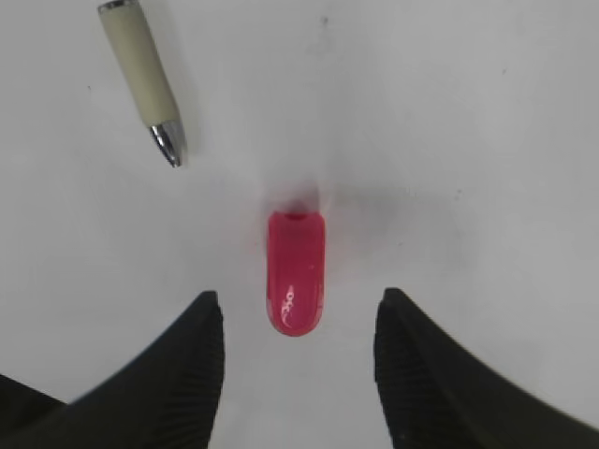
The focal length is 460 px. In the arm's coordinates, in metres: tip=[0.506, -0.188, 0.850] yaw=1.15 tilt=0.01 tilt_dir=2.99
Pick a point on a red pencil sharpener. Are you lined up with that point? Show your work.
Red pencil sharpener: at (297, 270)
Where the gripper would land: (295, 241)
Gap right in the picture ≈ 0.001 m
Gap up in the picture ≈ -0.007 m
Picture right, in the arm's axes = (cos(yaw), sin(yaw)) = (cos(1.15), sin(1.15)) = (0.408, 0.913)
Picture up, in the arm's axes = (-sin(yaw), cos(yaw)) = (-0.913, 0.408)
Move = gap right * picture right + gap up * picture up = 0.001 * (0.408, 0.913) + (-0.007) * (-0.913, 0.408) = (0.007, -0.002) m
Goal = tip + move = (0.506, -0.188) + (0.007, -0.002) = (0.513, -0.190) m
Length of the move = sqrt(0.007^2 + (-0.002)^2) = 0.007 m
Lined up (within 0.02 m)? 0.007 < 0.02, so yes
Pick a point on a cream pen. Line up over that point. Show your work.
Cream pen: at (142, 75)
Where the gripper would land: (295, 241)
Gap right in the picture ≈ -0.050 m
Gap up in the picture ≈ 0.050 m
Picture right, in the arm's axes = (cos(yaw), sin(yaw)) = (cos(1.15), sin(1.15)) = (0.408, 0.913)
Picture up, in the arm's axes = (-sin(yaw), cos(yaw)) = (-0.913, 0.408)
Move = gap right * picture right + gap up * picture up = -0.050 * (0.408, 0.913) + 0.050 * (-0.913, 0.408) = (-0.066, -0.025) m
Goal = tip + move = (0.506, -0.188) + (-0.066, -0.025) = (0.440, -0.213) m
Length of the move = sqrt((-0.066)^2 + (-0.025)^2) = 0.071 m
Lined up to begin with (within 0.02 m)? 0.071 >= 0.02, so no
